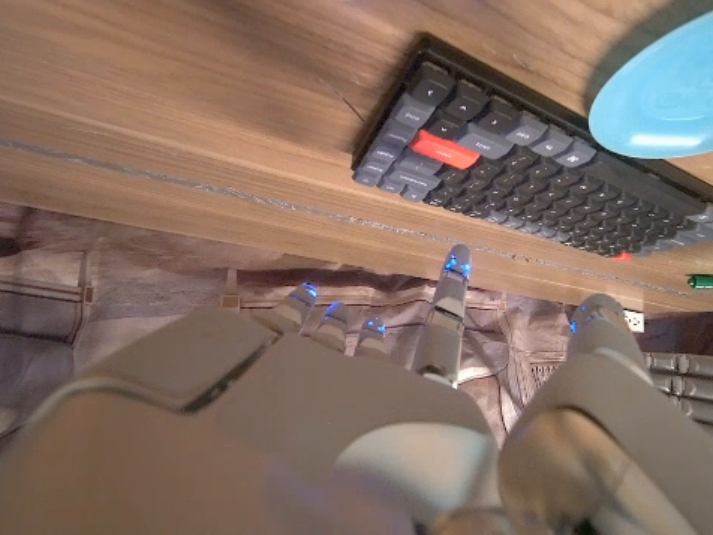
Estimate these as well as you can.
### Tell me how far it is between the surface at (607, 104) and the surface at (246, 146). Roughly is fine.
23 centimeters

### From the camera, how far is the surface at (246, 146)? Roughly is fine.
27 centimeters

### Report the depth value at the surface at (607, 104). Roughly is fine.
14 centimeters

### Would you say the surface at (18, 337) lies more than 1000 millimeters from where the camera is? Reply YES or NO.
NO

